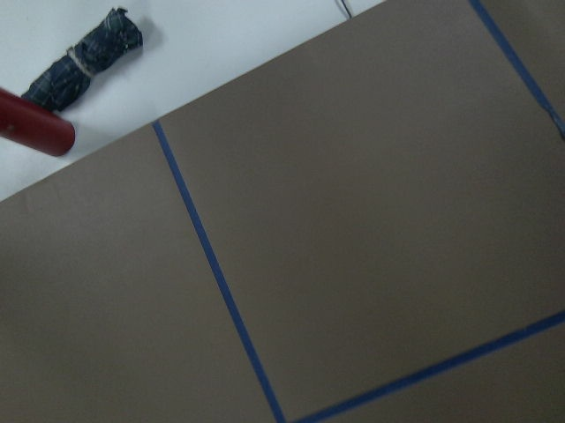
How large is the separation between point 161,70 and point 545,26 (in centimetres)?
50.0

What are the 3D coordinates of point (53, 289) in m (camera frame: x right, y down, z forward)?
(-0.290, 0.096, 0.518)

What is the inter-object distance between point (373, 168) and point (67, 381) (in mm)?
445

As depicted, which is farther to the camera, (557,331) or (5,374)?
(5,374)

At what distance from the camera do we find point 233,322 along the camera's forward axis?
46.7 centimetres

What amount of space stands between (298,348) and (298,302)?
0.161ft

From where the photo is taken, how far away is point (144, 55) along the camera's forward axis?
2.058 feet

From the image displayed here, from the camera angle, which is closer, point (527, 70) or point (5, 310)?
point (527, 70)

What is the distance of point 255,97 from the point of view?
50.3cm

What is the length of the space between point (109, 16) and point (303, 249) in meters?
0.473

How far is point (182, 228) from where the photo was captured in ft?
1.628

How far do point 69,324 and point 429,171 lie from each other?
1.529 ft

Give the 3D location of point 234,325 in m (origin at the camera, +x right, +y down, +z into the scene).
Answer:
(-0.055, 0.127, 0.466)

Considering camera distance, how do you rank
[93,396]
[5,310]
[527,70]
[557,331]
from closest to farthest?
1. [557,331]
2. [527,70]
3. [93,396]
4. [5,310]

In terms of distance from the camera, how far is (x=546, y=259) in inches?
16.29

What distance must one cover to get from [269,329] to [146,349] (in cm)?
15.1

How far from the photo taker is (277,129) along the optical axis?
49.2 cm

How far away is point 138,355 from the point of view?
1.585ft

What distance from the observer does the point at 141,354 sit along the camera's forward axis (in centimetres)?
48.3

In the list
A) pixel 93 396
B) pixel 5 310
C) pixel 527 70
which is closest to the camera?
pixel 527 70

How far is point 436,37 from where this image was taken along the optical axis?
47.2 centimetres

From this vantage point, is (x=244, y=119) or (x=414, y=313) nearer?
(x=414, y=313)

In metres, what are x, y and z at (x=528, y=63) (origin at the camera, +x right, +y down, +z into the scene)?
(0.268, -0.164, 0.447)
